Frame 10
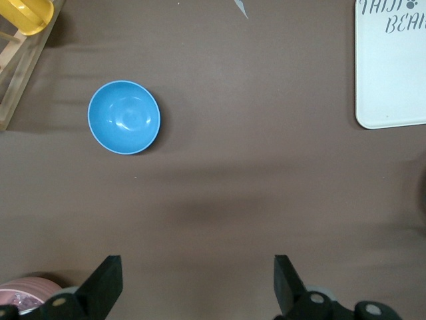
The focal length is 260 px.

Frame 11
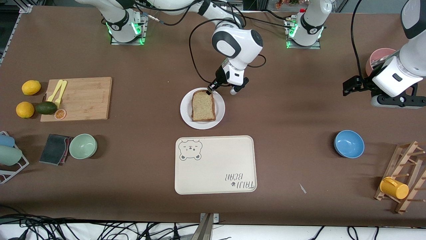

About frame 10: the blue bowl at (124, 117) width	133 mm
